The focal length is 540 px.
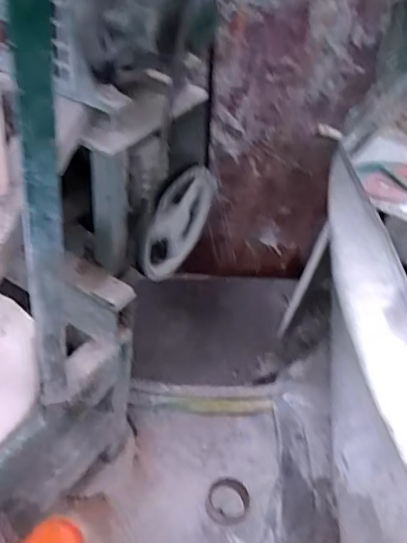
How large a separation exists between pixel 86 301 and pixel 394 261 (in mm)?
477

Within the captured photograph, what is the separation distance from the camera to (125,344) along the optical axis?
3.068 feet

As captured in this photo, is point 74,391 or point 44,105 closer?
point 44,105

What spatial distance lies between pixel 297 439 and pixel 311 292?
1.618 ft

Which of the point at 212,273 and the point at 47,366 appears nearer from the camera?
the point at 47,366

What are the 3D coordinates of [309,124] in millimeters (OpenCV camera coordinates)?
(243, -337, 1215)

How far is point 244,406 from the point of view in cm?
130.5

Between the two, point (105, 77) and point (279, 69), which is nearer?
point (105, 77)

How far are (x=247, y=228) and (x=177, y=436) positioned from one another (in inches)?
22.86

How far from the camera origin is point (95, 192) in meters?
0.788

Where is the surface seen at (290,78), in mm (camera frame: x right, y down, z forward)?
(186, -410, 1120)

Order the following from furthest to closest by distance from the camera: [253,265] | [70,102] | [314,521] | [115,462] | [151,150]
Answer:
[253,265] → [115,462] → [314,521] → [151,150] → [70,102]

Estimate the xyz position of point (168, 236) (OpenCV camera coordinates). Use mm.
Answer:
(-59, -58, 882)

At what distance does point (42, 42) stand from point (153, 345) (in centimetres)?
101.9

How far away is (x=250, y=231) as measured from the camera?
1.508 metres

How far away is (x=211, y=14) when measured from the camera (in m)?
0.679

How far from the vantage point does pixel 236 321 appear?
1504 millimetres

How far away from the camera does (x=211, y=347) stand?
1.437 m

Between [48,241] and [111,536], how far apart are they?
0.744 meters

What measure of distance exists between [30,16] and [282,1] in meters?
0.716

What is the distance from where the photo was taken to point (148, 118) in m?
0.746

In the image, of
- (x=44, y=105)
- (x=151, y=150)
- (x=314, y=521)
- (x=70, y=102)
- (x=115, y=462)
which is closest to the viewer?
(x=44, y=105)

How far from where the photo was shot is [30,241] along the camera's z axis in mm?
569
